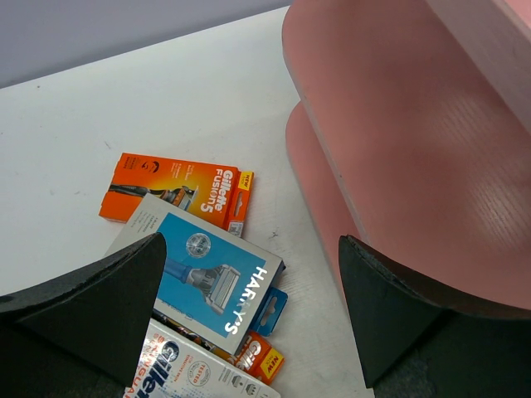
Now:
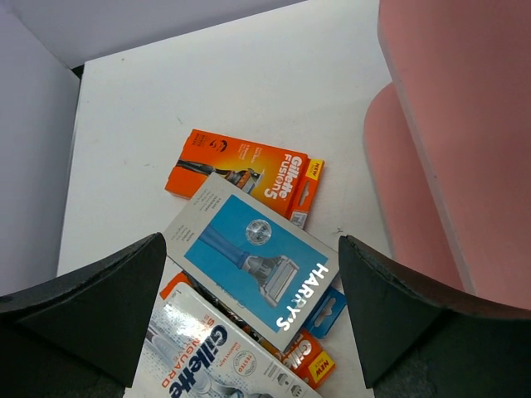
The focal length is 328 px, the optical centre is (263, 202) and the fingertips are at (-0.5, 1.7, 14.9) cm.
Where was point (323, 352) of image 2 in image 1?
[272, 349]
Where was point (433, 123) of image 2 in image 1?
[335, 134]
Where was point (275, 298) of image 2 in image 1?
[221, 306]
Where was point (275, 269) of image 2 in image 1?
[218, 278]
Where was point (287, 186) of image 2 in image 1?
[221, 199]
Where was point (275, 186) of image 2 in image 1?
[210, 200]
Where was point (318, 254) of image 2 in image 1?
[256, 259]
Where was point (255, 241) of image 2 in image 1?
[196, 255]
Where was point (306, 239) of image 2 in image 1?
[244, 246]
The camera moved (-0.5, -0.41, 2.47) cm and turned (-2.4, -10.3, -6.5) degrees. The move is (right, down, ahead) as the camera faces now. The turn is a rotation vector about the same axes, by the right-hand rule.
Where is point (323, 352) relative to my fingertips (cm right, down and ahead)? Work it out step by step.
In image 1: (272, 349)
Lens distortion: small
Without the rotation = (272, 349) rotated by (2.4, 10.3, 6.5) degrees = (315, 338)
Parallax in y = 338 - 352 = -14 px
Pixels from centre = 338 - 202 = 136 px
Depth = (focal length · move down - pixels from centre · move ahead) / parallax = (328 · (-0.41) - 136 · 2.47) / (-14) = (-134.48 - 335.92) / (-14) = -470.4 / (-14) = 33.6 cm
Right of the camera ≈ 6.2 cm
Down from the camera ≈ 15.6 cm
From the fingertips = (right, down, depth) - fingertips = (6.2, 15.6, 33.6) - (-0.5, 1.7, 14.9) = (6.7, 13.9, 18.7) cm
Would the fingertips close on that exact spot? no
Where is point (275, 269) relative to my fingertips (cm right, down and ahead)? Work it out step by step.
In image 1: (218, 278)
Lens distortion: small
Without the rotation = (218, 278) rotated by (2.4, 10.3, 6.5) degrees = (270, 261)
Parallax in y = 261 - 269 = -8 px, too small to triangulate
Depth by eye ≈ 33.8 cm
Right of the camera = (x - centre x) · depth / focal length = (275 - 263) · 33.8 / 328 = 1.2 cm
Down from the camera = (y - centre y) · depth / focal length = (269 - 202) · 33.8 / 328 = 6.9 cm
From the fingertips = (right, down, depth) - fingertips = (1.2, 6.9, 33.8) - (-0.5, 1.7, 14.9) = (1.7, 5.2, 18.9) cm
Would the fingertips close on that exact spot? no
